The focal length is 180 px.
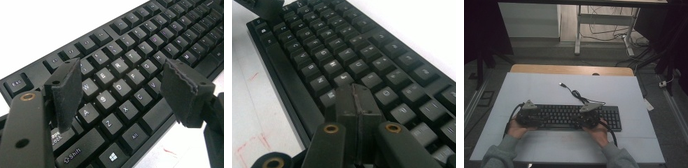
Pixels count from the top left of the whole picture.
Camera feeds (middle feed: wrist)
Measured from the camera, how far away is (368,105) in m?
0.083

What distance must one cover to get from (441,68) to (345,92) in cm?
13.2

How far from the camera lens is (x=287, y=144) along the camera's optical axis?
146 millimetres

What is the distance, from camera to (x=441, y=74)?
155 millimetres

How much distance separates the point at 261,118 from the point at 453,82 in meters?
0.167

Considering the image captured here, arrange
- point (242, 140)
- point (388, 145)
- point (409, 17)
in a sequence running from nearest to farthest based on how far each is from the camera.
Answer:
point (388, 145), point (242, 140), point (409, 17)

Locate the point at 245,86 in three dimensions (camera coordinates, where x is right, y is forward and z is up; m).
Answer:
(-0.105, 0.187, -0.003)

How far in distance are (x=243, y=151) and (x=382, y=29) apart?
0.178 metres

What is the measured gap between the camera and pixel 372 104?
84mm

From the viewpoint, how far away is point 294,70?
0.565 ft

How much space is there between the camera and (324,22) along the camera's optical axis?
0.210m

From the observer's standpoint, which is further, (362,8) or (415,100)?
(362,8)

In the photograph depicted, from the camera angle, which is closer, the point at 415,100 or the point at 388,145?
the point at 388,145

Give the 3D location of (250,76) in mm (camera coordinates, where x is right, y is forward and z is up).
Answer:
(-103, 194, 8)

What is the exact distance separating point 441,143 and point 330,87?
9.1 cm

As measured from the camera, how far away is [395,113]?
0.133 m

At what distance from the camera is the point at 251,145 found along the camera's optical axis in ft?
0.481

